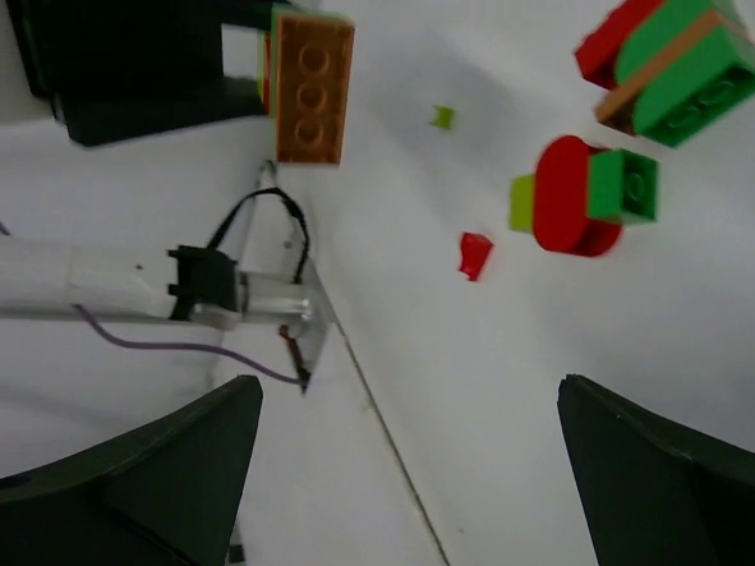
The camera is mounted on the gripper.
- finger-to-green-brown-red chunk at (677, 64) gap: 187 mm
- the red-green chunk at (594, 192) distance from viewpoint: 251 mm
- the red-green chunk at (594, 192) side relative to gripper (left/right): right
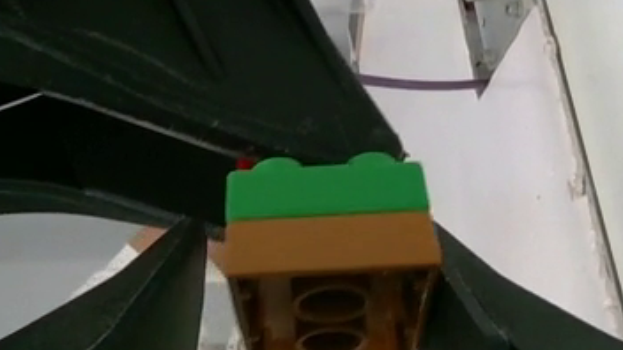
- finger-to-brown brick at (330, 290) gap: 37 mm
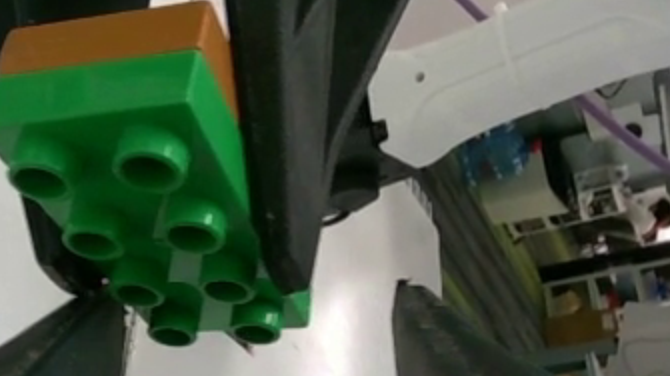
- finger-to-green brick at (143, 183) gap: 52 mm
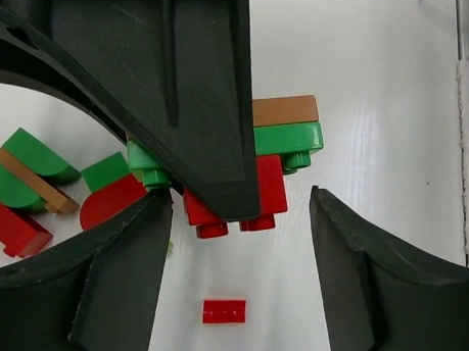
- finger-to-red brick gap: 173 mm
